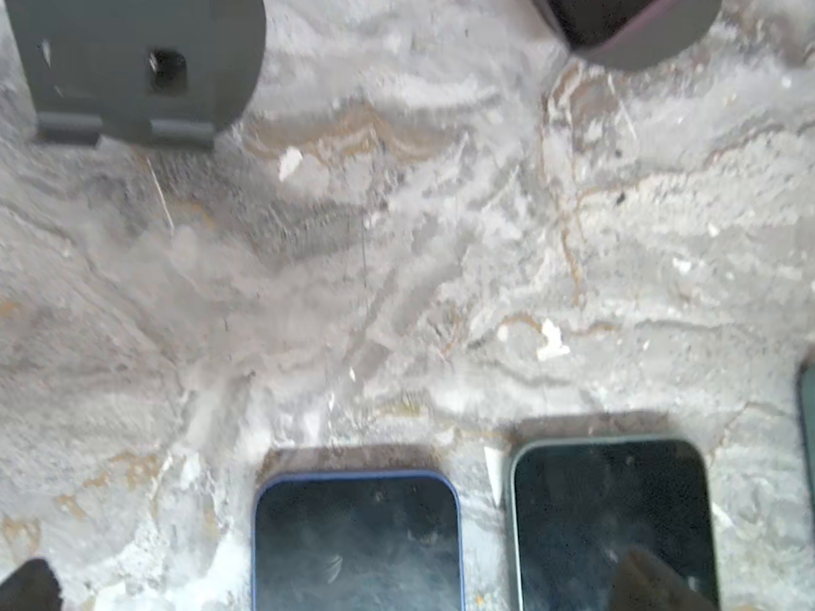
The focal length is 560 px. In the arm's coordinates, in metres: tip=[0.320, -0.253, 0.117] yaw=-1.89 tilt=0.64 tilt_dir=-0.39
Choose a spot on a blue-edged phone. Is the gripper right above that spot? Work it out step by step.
Blue-edged phone: at (358, 606)
Where the gripper would land: (312, 478)
Error right in the picture ≈ 0.016 m
Error up in the picture ≈ -0.041 m
Picture right, in the arm's axes = (cos(yaw), sin(yaw)) = (cos(-1.89), sin(-1.89)) = (-0.314, -0.949)
Picture up, in the arm's axes = (-sin(yaw), cos(yaw)) = (0.949, -0.314)
Move = error right · picture right + error up · picture up = 0.016 · (-0.314, -0.949) + (-0.041) · (0.949, -0.314) = (-0.044, -0.002) m
New position = tip + move = (0.320, -0.253) + (-0.044, -0.002) = (0.276, -0.255) m
Length of the move = √((-0.044)² + (-0.002)²) = 0.044 m
Lined up (within 0.02 m)? 0.044 ≥ 0.02, so no
